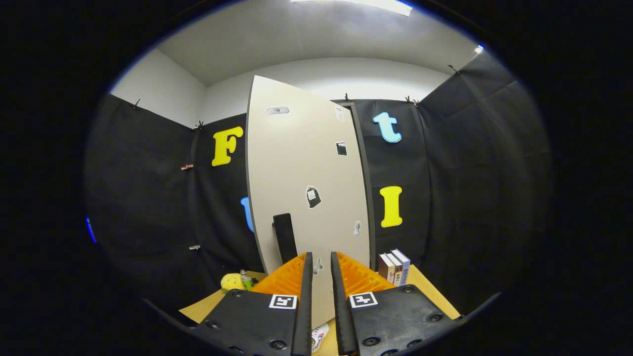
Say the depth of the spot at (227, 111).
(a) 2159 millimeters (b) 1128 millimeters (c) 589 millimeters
(b) 1128 millimeters

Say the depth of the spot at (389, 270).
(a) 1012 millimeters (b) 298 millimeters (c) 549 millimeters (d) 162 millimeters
(c) 549 millimeters

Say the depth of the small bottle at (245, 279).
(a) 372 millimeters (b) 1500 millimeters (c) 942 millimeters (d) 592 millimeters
(d) 592 millimeters

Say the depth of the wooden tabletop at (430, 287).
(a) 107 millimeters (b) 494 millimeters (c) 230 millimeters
(b) 494 millimeters

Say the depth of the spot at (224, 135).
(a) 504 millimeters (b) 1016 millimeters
(b) 1016 millimeters

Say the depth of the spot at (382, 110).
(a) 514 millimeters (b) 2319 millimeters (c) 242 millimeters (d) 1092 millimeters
(d) 1092 millimeters

